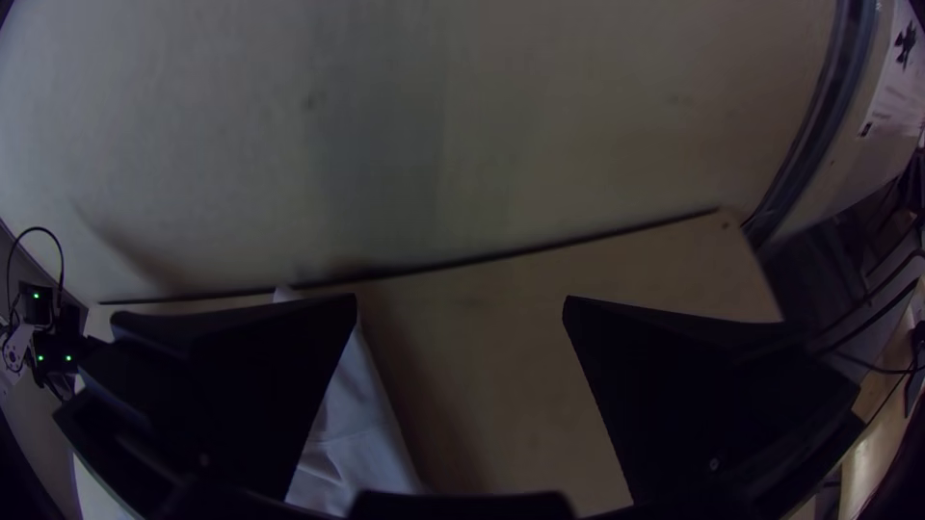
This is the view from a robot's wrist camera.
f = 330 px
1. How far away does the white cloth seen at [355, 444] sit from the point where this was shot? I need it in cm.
20.7
